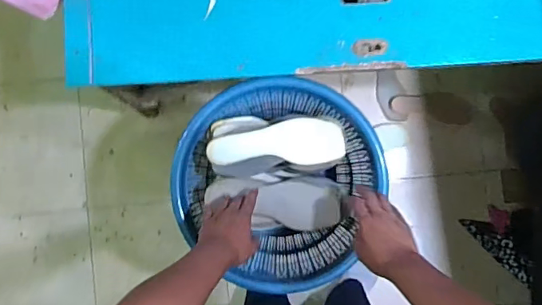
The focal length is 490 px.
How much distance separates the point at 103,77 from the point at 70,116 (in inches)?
25.14

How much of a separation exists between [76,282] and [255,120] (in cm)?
83.2

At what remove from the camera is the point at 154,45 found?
0.880 metres

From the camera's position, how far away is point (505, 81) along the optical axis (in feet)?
4.449

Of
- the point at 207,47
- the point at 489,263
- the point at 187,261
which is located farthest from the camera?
the point at 489,263

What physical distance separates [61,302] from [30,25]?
80.5cm

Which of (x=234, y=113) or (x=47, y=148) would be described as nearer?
(x=234, y=113)

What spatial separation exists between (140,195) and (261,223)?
674mm

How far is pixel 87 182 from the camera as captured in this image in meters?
1.445

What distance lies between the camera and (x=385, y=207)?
77.6 centimetres

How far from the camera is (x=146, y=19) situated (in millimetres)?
879

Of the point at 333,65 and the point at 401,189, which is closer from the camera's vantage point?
the point at 333,65

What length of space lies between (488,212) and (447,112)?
31.4 centimetres

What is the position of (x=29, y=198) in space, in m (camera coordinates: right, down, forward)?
(-0.714, 0.135, 1.456)

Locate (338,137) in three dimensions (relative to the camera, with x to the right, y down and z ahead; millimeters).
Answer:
(122, -27, 882)

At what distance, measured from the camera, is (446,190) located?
144.3 cm

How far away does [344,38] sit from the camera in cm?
86.4

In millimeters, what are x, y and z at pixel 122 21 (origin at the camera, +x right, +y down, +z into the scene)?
(-266, -235, 874)

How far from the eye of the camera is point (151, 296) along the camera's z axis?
52.6 cm

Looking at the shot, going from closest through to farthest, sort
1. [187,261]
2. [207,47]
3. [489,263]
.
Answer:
[187,261] < [207,47] < [489,263]

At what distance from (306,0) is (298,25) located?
0.153ft

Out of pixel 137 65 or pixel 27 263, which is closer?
pixel 137 65

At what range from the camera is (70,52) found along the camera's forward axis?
86.8 cm
